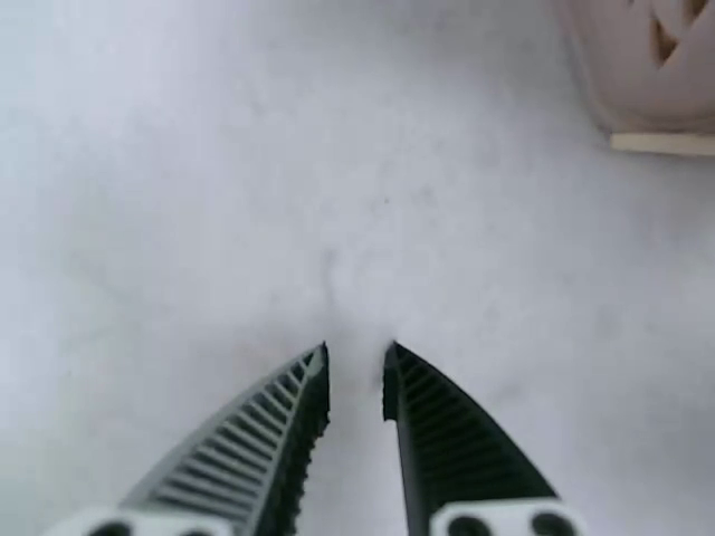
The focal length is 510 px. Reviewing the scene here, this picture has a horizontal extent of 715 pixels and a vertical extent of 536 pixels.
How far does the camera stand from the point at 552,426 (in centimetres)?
15.6

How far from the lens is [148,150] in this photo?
16.6 centimetres

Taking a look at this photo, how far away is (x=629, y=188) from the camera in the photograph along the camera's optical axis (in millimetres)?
154

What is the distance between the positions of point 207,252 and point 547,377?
0.114 metres

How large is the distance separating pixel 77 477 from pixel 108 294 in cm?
6.0

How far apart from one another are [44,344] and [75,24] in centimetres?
10.7

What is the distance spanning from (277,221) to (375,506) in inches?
3.73

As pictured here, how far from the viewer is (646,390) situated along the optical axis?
0.154 meters

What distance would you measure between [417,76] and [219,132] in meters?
0.065

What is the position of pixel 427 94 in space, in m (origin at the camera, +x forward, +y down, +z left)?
(0.158, -0.053, -0.025)

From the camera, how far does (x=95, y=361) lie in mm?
166

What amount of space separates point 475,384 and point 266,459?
0.087 meters

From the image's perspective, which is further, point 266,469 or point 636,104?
point 636,104

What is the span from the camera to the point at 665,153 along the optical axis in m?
0.153

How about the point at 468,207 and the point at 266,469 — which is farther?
the point at 468,207

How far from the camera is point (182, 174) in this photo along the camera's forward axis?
0.164m

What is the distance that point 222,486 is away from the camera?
0.083m

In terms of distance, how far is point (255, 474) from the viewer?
8.6 centimetres

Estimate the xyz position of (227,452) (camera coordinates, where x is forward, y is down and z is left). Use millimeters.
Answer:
(91, 34, 21)

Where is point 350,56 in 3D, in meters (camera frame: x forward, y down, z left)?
(0.160, -0.065, -0.001)
